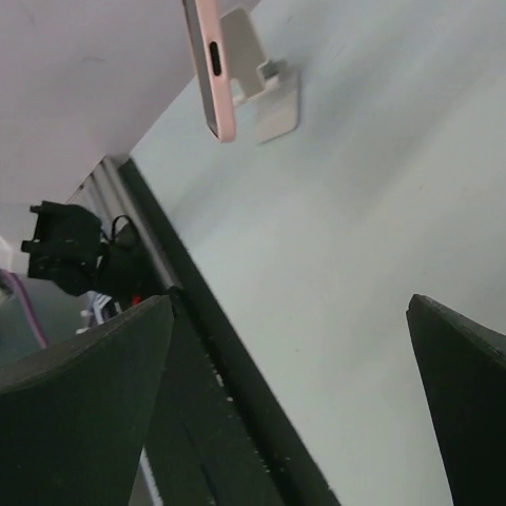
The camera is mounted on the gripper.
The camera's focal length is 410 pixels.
How far forward of the tool tip is the small white folding phone stand seen at (x=268, y=81), along the tool axis? Answer in a sentence.
Projected onto the approach axis, the distance from the fingertips to the small white folding phone stand seen at (x=268, y=81) comes to 16 inches.
Where does the small white folding phone stand seen at (x=268, y=81) sit laterally compared with the fingertips? Answer in a sentence.
The side offset from the fingertips to the small white folding phone stand seen at (x=268, y=81) works out to 1 inch left.
